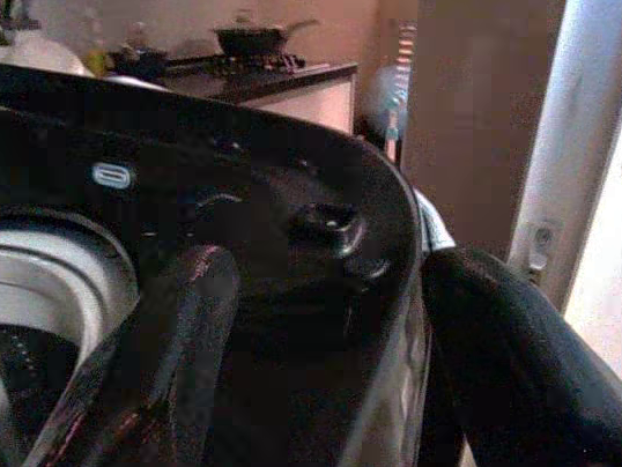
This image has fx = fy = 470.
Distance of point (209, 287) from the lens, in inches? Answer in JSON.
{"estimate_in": 3.3}

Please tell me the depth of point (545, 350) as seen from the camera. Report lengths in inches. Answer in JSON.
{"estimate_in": 2.6}

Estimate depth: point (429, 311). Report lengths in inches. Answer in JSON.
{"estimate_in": 4.2}

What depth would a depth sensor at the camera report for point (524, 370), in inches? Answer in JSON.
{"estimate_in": 2.6}

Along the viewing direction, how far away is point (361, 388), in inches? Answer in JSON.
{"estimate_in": 4.1}

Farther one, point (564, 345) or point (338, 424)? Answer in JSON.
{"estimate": "point (338, 424)"}

